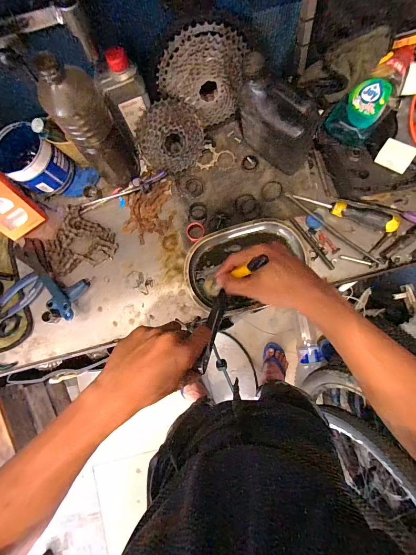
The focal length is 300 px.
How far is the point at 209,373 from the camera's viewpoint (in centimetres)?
138.2

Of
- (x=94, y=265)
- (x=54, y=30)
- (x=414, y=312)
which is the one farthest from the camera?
(x=414, y=312)

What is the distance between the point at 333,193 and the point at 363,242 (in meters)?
0.109

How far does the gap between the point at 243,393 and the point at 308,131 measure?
3.610ft

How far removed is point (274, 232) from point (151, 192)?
0.835 feet

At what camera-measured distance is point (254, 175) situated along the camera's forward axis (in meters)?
0.579

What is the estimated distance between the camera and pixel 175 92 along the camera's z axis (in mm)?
510

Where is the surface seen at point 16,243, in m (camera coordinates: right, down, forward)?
(-0.383, -0.069, 0.593)

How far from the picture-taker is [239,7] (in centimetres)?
44.4

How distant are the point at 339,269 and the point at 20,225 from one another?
24.17 inches

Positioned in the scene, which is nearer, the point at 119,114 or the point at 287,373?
the point at 119,114

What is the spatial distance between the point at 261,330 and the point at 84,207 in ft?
3.229

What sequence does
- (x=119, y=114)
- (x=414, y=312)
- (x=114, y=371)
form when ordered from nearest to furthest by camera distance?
1. (x=114, y=371)
2. (x=119, y=114)
3. (x=414, y=312)

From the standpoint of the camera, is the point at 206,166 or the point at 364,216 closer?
the point at 364,216

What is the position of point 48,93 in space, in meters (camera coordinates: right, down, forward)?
(-0.195, -0.226, 0.364)

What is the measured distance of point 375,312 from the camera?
1.123 metres

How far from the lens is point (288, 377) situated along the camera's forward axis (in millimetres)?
1288

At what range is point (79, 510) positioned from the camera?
131.2 cm

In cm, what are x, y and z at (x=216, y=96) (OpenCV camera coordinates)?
(1.4, -31.3, 51.5)

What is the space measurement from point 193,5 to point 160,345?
47.5 cm

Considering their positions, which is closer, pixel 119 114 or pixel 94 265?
pixel 119 114

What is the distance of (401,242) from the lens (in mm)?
526
